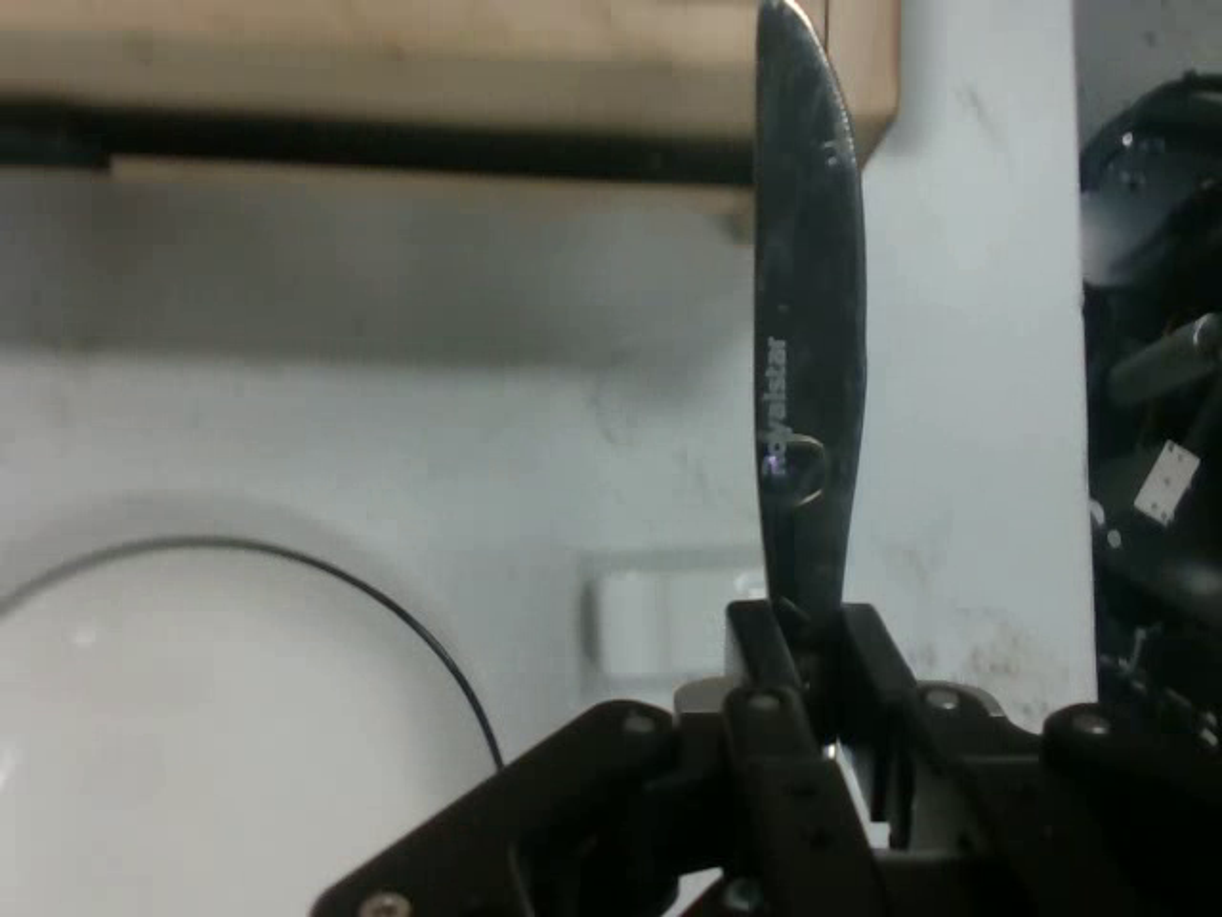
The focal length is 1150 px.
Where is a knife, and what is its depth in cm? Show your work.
Location: (806, 365)
Edge pixels: (754, 307), (864, 307)
Size in the image = 864 - 754 = 110 px
Actual size ≈ 1.7 cm
Depth = focal length * actual size / size in the image = 1150 * 1.7 / 110 = 17.8 cm
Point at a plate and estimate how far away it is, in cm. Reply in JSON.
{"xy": [193, 726], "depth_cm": 36.0}
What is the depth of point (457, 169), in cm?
32.4
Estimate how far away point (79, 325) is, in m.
0.378
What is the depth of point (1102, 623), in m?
0.725
